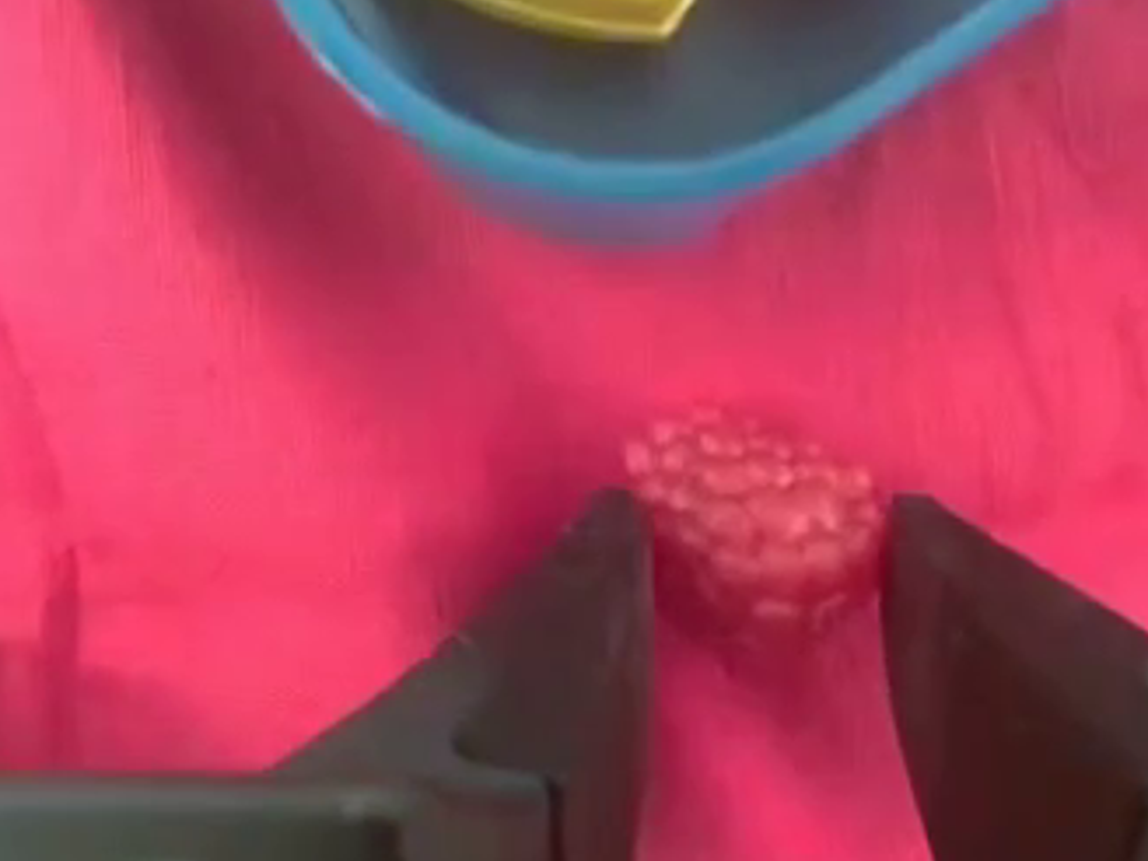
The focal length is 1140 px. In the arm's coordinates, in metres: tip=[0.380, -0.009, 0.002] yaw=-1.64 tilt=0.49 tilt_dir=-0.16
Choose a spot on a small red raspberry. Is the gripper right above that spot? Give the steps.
Small red raspberry: at (754, 519)
Spot straight below the gripper: (754, 578)
Gap right in the image ≈ 0.000 m
Gap up in the image ≈ 0.006 m
Image right, in the arm's axes = (cos(yaw), sin(yaw)) = (cos(-1.64), sin(-1.64)) = (-0.069, -0.998)
Image up, in the arm's axes = (-sin(yaw), cos(yaw)) = (0.998, -0.069)
Move = gap right · image right + gap up · image up = 0.000 · (-0.069, -0.998) + 0.006 · (0.998, -0.069) = (0.006, 0.000) m
New position = tip + move = (0.380, -0.009) + (0.006, 0.000) = (0.386, -0.009) m
Length of the move = √(0.006² + 0.000²) = 0.006 m
Lined up (within 0.02 m)? 0.006 < 0.02, so yes
